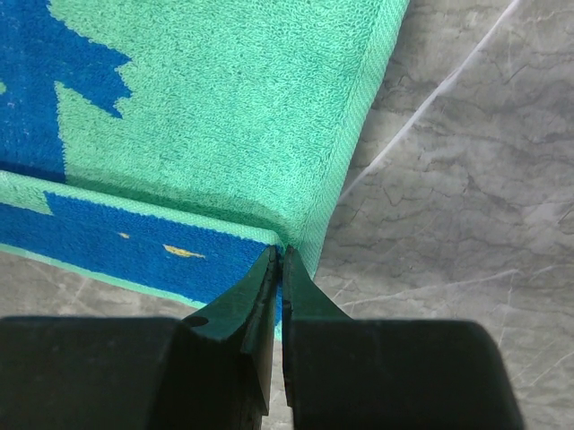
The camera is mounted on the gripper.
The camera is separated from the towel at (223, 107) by 6 in.
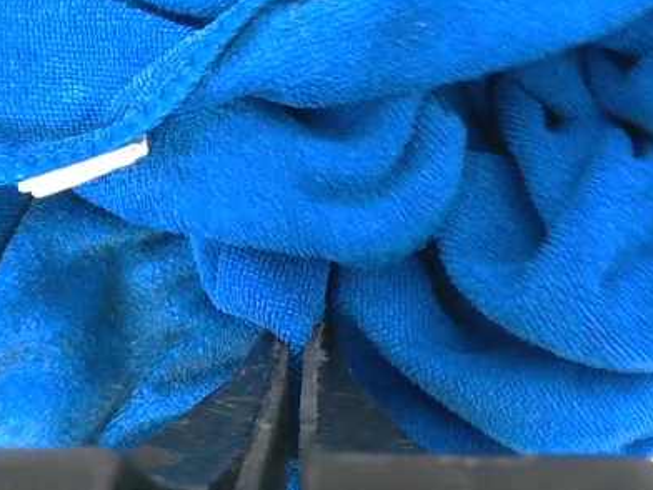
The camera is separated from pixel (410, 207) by 5 in.
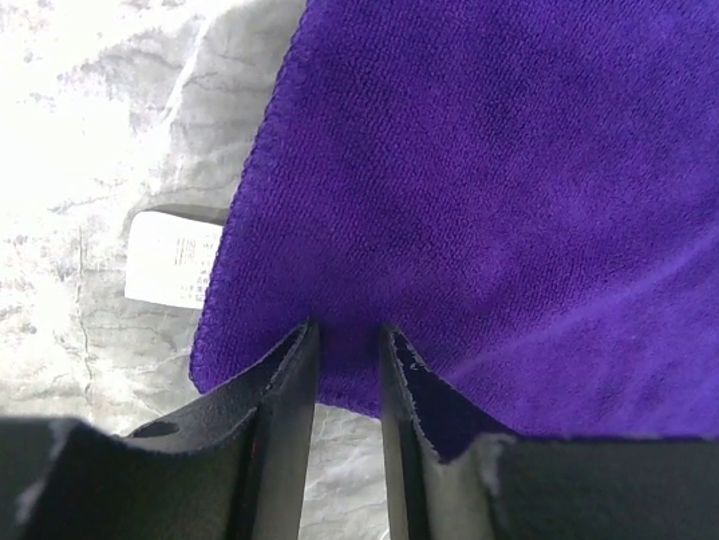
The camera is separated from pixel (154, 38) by 4 in.
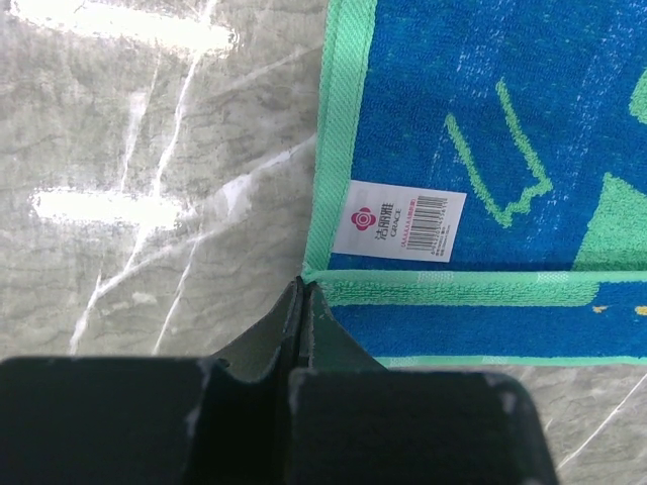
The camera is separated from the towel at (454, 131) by 6 in.
